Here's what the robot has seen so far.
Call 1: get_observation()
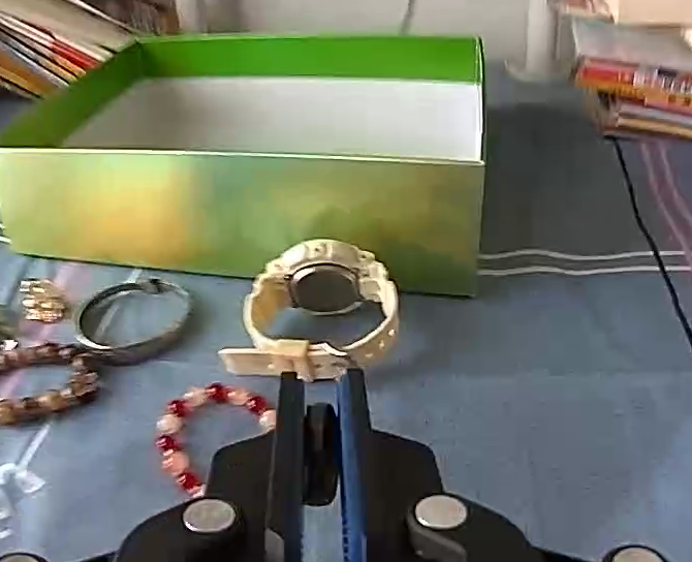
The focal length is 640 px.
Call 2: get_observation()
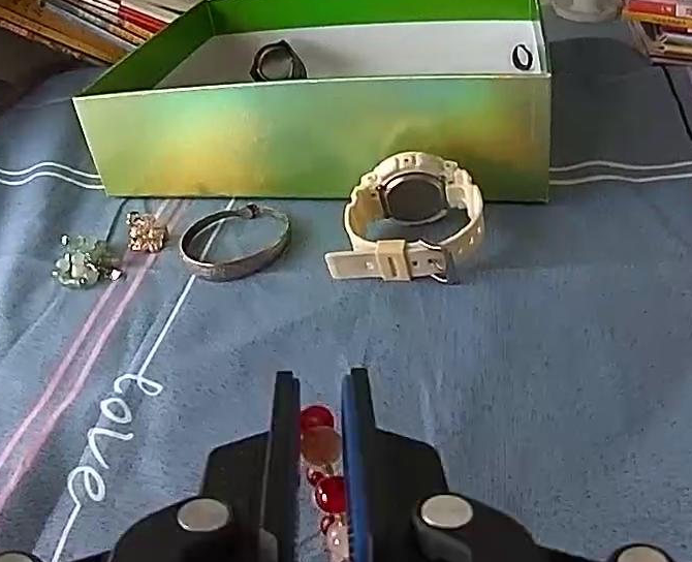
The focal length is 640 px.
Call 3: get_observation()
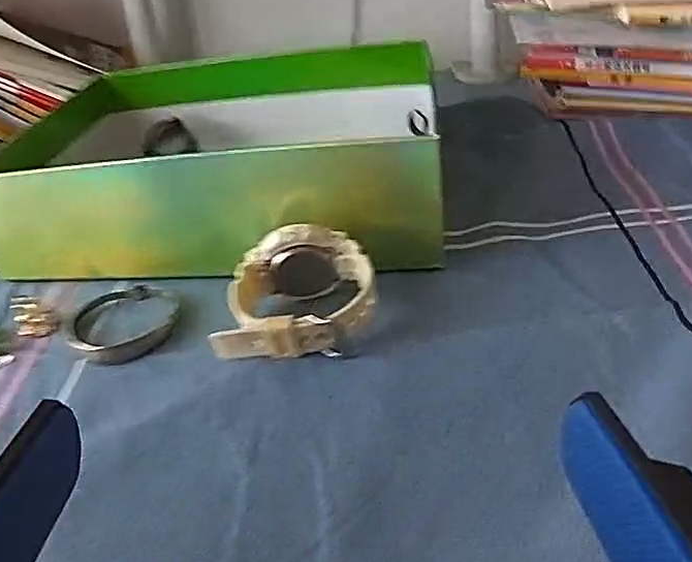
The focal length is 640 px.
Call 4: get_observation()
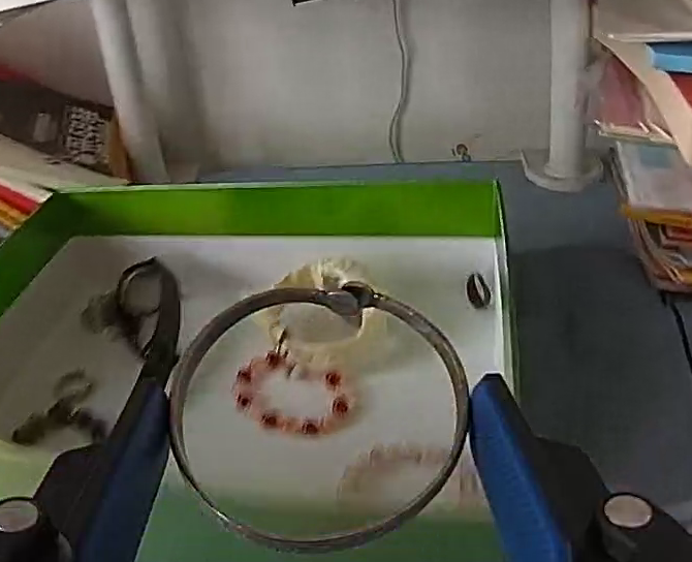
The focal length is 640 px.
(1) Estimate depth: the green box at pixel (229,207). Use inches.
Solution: ~14.4 inches
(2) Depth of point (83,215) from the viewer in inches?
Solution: ~15.1 inches
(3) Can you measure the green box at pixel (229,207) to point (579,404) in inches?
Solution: ~8.7 inches
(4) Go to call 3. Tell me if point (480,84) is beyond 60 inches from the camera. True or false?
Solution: false
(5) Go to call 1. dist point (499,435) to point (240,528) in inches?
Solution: ~7.3 inches
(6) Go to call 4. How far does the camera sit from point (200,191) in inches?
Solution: ~14.2 inches
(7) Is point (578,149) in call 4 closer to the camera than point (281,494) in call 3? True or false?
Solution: false
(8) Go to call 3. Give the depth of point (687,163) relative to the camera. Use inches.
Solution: ~15.5 inches
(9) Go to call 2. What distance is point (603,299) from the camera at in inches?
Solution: ~10.6 inches
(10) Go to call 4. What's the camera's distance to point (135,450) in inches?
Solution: ~3.7 inches
